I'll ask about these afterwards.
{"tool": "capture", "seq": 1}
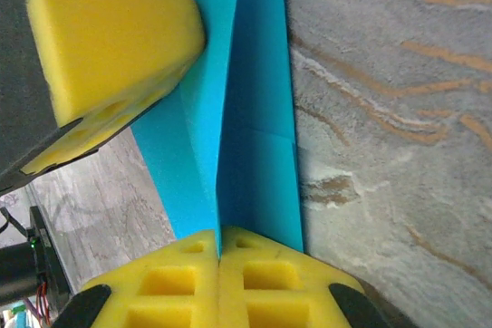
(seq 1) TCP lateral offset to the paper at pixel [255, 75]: right 0.9 cm
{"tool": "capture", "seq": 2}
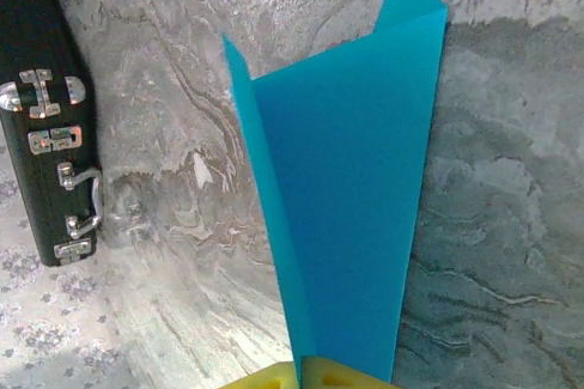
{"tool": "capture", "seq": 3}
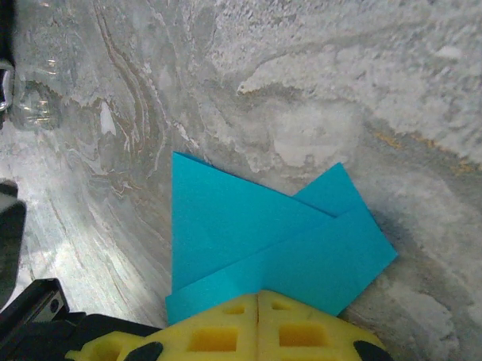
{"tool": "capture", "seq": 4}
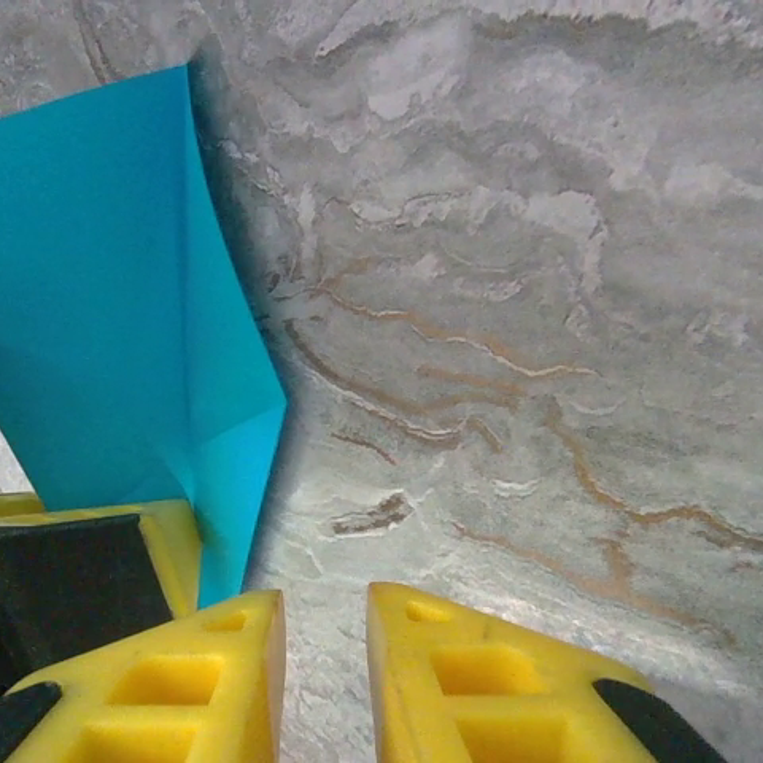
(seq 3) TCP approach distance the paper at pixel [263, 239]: 0.6 cm
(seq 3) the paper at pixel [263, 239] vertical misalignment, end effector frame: up 2.1 cm
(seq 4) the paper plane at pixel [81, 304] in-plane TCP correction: left 6.4 cm and up 2.0 cm
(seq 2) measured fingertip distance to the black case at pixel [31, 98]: 35.4 cm
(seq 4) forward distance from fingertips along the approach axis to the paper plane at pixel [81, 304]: 8.9 cm
